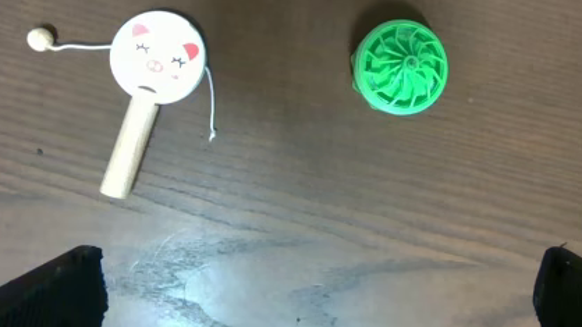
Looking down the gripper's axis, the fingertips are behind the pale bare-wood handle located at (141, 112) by fourteen centimetres.
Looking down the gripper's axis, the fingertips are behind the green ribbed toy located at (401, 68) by sixteen centimetres.
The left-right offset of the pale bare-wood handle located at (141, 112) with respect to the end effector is nine centimetres left.
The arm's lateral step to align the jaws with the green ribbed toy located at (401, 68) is five centimetres right.
